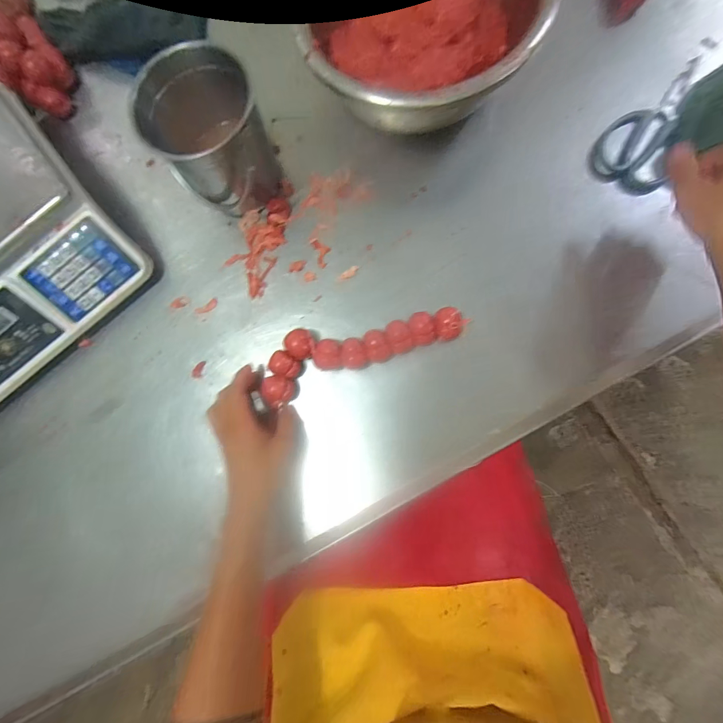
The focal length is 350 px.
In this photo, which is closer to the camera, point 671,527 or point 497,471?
point 497,471

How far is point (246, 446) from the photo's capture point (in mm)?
381

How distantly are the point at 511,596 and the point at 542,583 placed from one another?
39 mm

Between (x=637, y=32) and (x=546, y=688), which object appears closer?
(x=546, y=688)

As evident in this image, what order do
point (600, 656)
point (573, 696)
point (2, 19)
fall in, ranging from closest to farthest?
point (573, 696), point (2, 19), point (600, 656)

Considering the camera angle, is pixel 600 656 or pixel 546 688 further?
pixel 600 656

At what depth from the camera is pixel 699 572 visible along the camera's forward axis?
1123 millimetres

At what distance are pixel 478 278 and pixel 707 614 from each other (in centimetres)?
146.9

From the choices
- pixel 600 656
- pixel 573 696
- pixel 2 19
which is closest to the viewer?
pixel 573 696

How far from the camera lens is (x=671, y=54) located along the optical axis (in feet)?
1.47

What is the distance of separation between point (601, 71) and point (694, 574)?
1475mm

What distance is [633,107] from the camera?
0.44m

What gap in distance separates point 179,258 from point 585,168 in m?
0.55

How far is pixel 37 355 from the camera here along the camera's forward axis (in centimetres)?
46.3

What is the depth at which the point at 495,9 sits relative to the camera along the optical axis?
0.43 m

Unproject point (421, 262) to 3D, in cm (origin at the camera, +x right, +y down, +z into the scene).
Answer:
(8.0, -13.2, 46.5)

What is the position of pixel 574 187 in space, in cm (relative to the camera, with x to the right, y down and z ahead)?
(27.0, -22.0, 44.3)

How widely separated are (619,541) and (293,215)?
4.382 ft

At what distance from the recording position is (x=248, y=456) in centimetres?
37.9

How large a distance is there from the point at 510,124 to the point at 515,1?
0.14m

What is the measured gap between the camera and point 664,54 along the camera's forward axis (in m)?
0.45

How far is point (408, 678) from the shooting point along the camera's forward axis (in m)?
0.34

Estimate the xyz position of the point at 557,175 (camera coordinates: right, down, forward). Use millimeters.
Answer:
(251, -238, 449)
